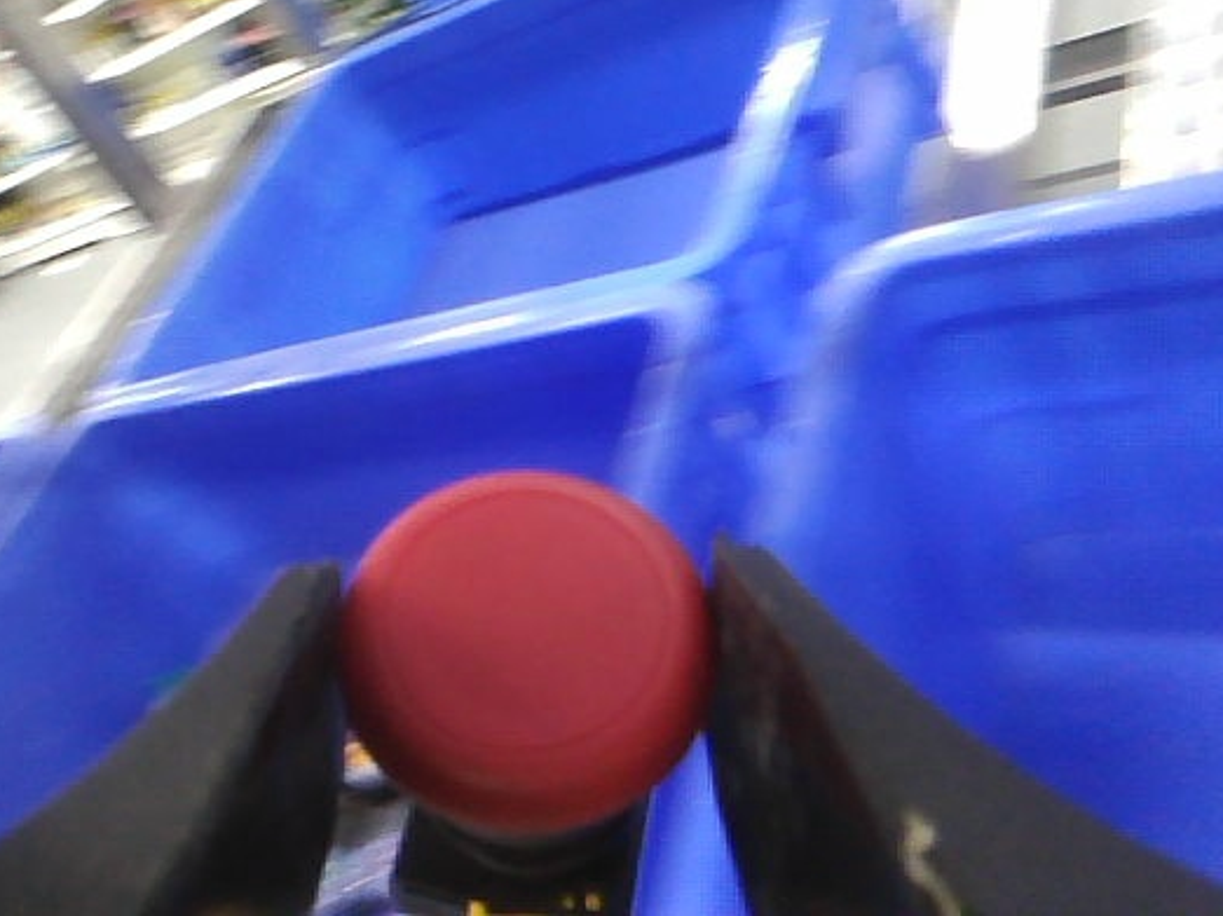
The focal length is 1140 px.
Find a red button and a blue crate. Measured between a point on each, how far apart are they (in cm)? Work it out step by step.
Red button: at (528, 612), depth ≈ 10.1 cm
Blue crate: at (1022, 446), depth ≈ 40.7 cm
Offset in the image plane ≈ 17.7 cm
Depth offset = 40.7 - 10.1 = 30.6 cm
Total distance = √(offset in the image plane² + depth offset²) = √(17.7² + 30.6²) = 35.4 cm
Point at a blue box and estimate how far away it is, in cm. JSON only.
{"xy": [153, 518], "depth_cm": 69.4}
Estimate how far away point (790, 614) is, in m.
0.097
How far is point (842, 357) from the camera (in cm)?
35.5
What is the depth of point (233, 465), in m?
0.633
